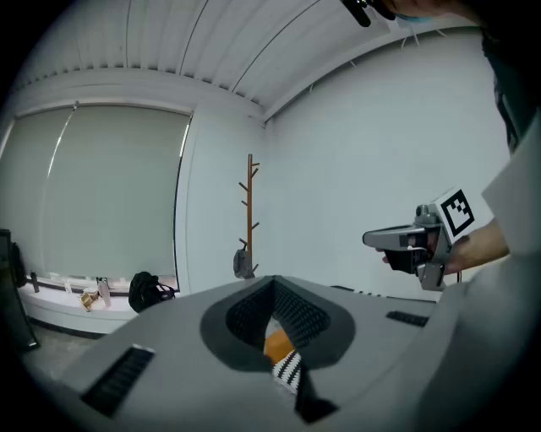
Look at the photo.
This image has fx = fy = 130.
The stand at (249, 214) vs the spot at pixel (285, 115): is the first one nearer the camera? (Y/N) Y.
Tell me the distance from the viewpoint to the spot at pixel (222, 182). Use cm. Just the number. 109.4
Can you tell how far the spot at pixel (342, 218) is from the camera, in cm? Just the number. 83.6
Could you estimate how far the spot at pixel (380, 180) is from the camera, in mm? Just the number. 636
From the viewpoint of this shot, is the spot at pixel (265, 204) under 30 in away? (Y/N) N.
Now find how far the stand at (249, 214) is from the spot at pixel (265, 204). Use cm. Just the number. 54.3
